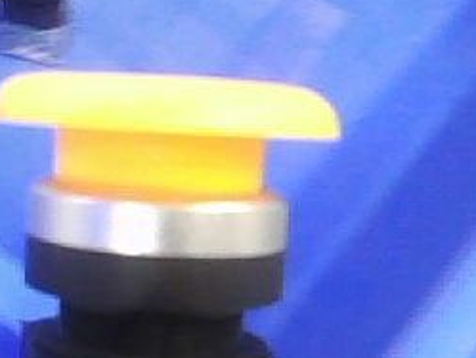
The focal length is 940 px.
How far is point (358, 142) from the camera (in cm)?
47.7
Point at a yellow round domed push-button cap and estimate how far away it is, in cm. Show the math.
Location: (140, 136)
Edges: (161, 200), (164, 76)
Apparent size = √((164 − 161)² + (200 − 76)²) = 124 px
Actual size ≈ 1.3 cm
Depth = focal length × actual size ÷ apparent size = 940 × 1.3 ÷ 124 = 9.9 cm
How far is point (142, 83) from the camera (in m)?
0.102
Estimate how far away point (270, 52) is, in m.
0.497
